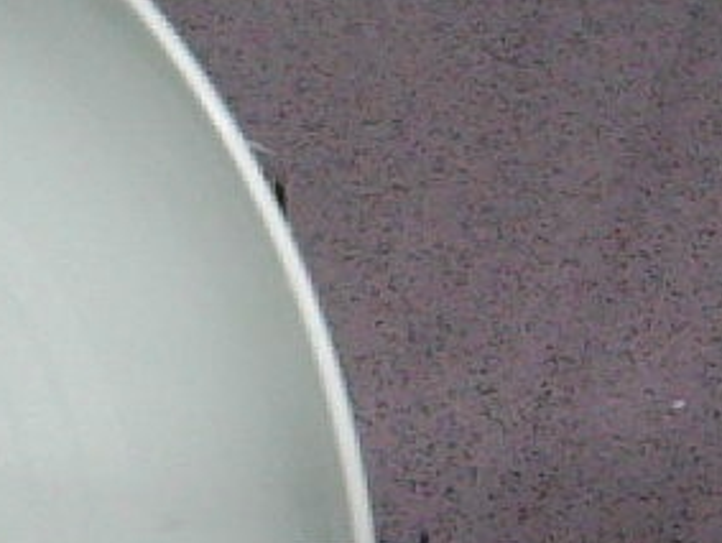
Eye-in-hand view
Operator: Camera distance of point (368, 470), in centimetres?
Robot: 43.8 cm.
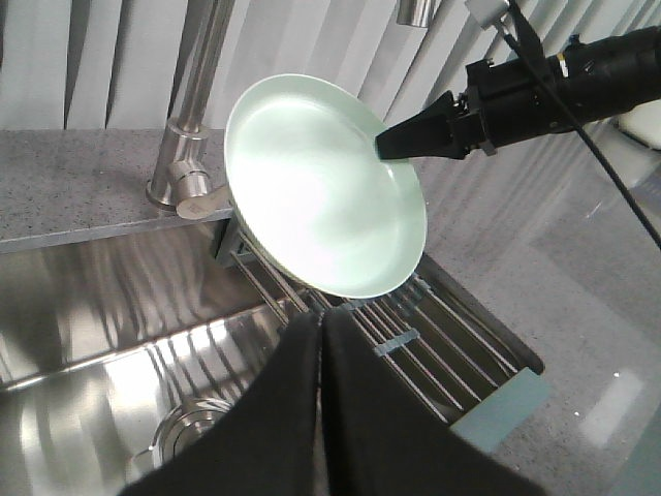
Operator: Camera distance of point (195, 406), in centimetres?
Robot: 61.0 cm.
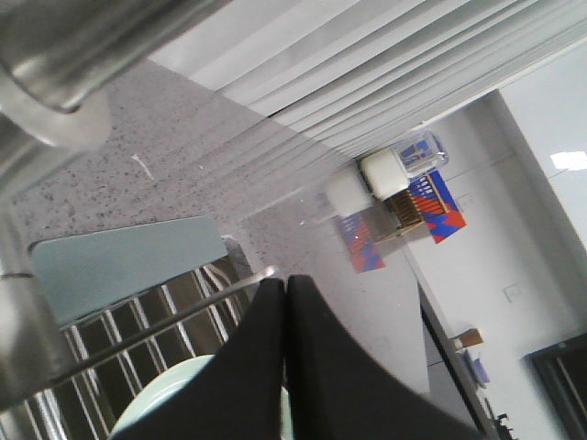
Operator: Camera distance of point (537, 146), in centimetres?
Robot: 205.3 cm.
